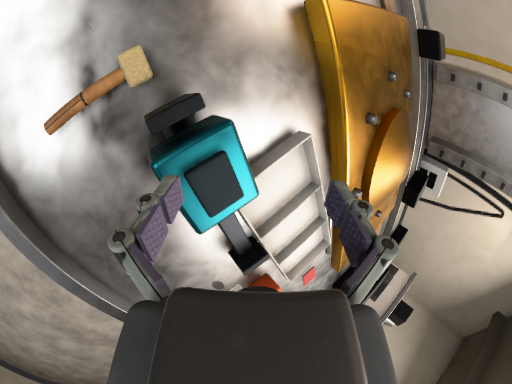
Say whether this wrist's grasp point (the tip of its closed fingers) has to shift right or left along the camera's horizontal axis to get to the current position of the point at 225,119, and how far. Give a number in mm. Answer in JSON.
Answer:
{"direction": "left", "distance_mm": 25}

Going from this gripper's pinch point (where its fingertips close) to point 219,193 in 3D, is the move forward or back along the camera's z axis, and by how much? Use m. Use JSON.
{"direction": "forward", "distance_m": 0.030}

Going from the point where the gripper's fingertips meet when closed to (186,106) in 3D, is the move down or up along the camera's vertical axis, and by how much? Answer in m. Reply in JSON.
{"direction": "up", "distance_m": 0.069}

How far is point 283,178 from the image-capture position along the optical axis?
31.7cm

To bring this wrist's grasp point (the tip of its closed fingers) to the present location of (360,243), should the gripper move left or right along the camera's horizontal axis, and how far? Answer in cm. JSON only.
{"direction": "right", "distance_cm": 5.5}

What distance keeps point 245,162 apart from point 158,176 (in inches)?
3.13

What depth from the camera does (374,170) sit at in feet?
1.19

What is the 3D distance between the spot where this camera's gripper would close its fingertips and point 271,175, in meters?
0.16

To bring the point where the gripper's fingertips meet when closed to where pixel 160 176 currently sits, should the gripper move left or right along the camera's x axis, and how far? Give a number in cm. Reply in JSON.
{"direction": "left", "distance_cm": 7.5}

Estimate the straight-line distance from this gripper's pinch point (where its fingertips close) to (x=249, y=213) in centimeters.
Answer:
17.3

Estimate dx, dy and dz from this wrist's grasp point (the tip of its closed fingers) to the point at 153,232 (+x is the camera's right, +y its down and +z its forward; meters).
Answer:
(-0.054, 0.023, -0.045)

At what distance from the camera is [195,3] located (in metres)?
0.14

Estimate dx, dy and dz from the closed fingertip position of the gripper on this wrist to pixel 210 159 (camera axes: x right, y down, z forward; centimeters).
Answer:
(-3.6, -2.4, 1.3)

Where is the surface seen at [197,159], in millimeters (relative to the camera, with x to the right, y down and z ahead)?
(-48, -26, 155)

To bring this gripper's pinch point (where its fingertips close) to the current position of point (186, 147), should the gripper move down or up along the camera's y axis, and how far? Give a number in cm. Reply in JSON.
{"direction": "up", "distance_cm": 3.3}

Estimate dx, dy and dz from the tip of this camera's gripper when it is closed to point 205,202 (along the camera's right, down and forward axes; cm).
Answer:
(-4.3, 1.1, 2.6)

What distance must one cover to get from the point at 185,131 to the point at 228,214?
0.09 metres

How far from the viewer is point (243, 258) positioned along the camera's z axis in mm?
304

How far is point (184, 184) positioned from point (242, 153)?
59 mm

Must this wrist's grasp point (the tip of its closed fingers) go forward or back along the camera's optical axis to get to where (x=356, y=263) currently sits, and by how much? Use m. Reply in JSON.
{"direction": "back", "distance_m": 0.045}
